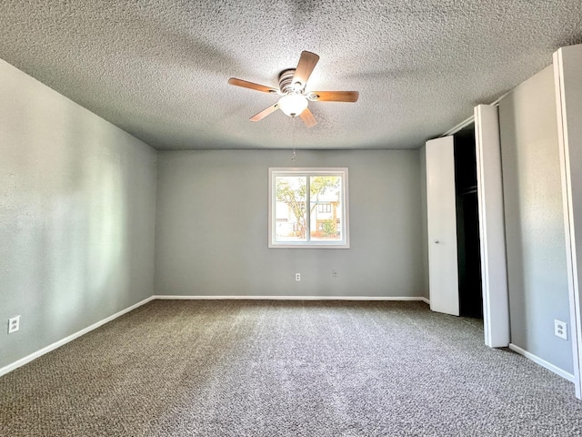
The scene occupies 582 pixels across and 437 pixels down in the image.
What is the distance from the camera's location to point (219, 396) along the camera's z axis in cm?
172

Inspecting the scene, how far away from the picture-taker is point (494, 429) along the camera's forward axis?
143 cm

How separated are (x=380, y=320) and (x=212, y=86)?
3.19 metres

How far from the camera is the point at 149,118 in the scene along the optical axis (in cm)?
307

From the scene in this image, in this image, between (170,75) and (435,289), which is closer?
(170,75)

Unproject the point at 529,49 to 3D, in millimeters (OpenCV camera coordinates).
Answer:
(1723, -1217, 1863)

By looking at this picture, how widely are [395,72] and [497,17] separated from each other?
27.3 inches

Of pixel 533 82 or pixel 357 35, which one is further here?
pixel 533 82

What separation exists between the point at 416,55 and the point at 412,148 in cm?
256

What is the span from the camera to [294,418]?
152 cm

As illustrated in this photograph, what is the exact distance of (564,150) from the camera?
5.86 feet

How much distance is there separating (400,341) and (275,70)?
2.77 metres

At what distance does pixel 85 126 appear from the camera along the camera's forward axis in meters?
2.82

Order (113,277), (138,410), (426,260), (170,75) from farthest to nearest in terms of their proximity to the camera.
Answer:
(426,260) > (113,277) > (170,75) > (138,410)

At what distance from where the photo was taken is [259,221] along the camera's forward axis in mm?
4242

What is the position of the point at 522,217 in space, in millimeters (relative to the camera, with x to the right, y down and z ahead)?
(2092, -12, 2334)

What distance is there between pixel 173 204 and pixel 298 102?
3.08 m

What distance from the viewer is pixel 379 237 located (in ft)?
13.9

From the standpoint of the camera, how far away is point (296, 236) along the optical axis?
14.2ft

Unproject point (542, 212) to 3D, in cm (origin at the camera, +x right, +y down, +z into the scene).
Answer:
(209, -5, 215)

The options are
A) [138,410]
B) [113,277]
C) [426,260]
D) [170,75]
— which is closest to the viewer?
[138,410]

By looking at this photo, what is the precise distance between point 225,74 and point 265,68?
0.35 meters

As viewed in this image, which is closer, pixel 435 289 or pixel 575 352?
pixel 575 352
